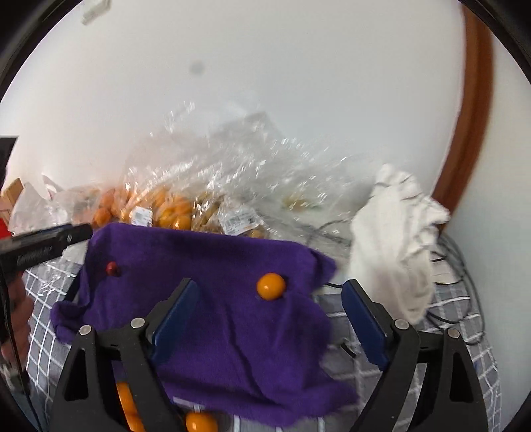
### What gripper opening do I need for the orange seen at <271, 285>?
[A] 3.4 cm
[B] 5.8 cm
[A]

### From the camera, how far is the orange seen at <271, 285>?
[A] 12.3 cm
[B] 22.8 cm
[B]

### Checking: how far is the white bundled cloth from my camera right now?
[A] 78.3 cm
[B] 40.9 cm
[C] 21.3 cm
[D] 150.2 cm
[C]

